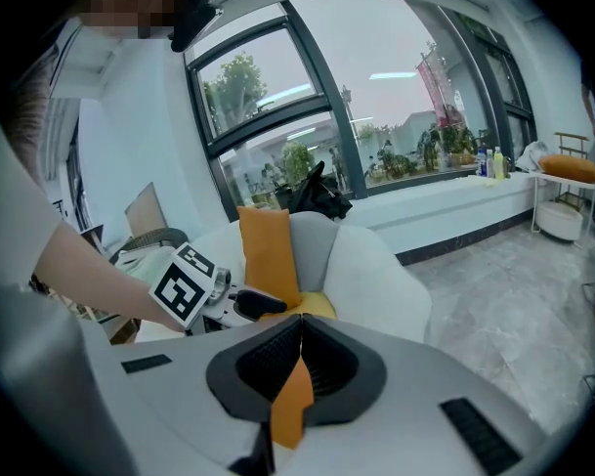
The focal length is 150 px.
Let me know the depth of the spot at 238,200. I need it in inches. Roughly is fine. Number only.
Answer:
44
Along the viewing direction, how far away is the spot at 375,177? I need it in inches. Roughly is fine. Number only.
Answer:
35
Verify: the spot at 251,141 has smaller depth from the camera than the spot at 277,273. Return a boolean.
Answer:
False
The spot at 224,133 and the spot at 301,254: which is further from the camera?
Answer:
spot at 224,133
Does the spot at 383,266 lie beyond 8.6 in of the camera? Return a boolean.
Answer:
True
